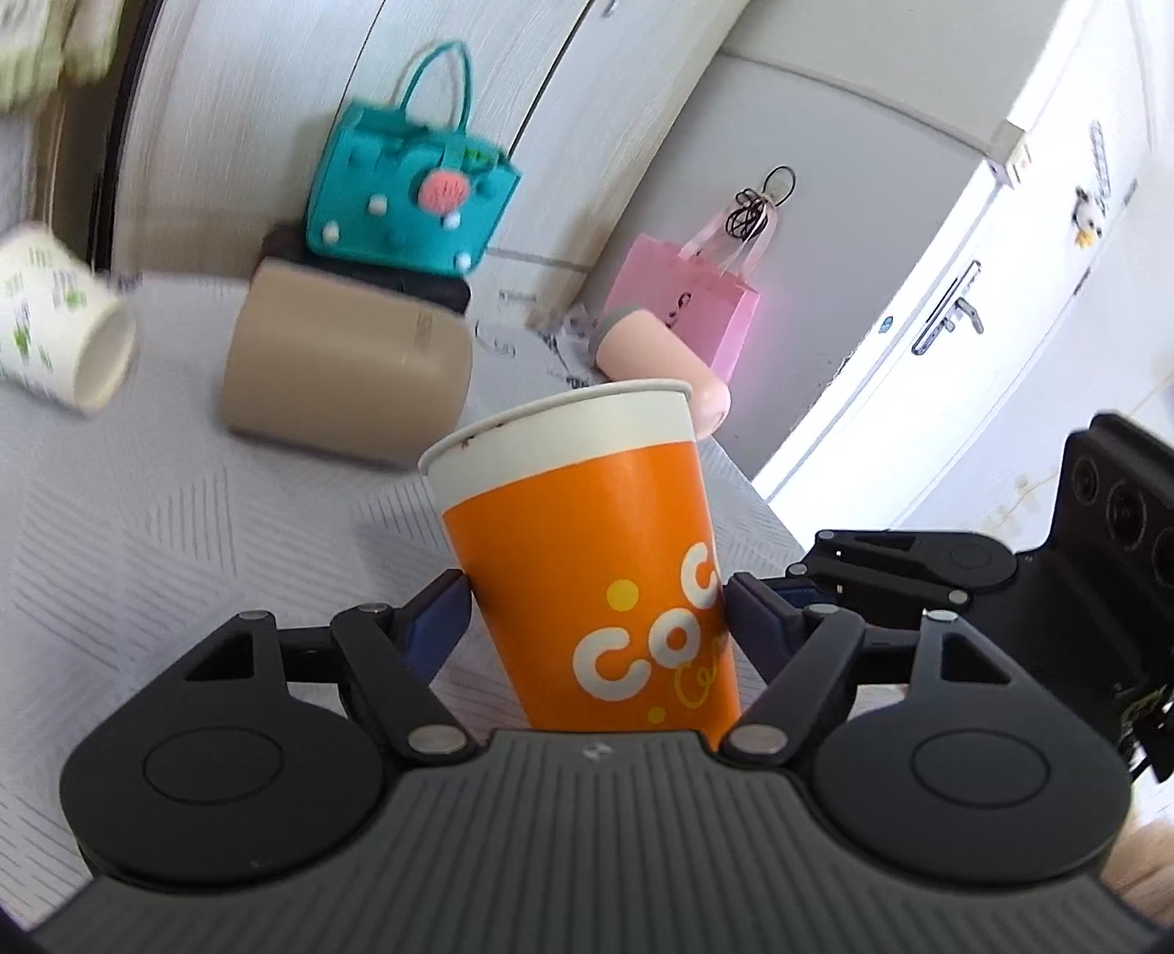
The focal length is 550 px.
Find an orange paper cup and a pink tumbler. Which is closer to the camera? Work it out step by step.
Orange paper cup: at (594, 558), depth ~ 12.4 cm
Pink tumbler: at (661, 360), depth ~ 40.3 cm
Comparison: 12.4 < 40.3
Closer: orange paper cup
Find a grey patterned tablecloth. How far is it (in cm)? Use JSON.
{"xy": [183, 529], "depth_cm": 16.6}
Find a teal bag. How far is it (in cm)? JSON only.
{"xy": [410, 197], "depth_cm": 69.4}
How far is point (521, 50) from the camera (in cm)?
77.2
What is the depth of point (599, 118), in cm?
96.9
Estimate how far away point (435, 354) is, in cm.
21.8
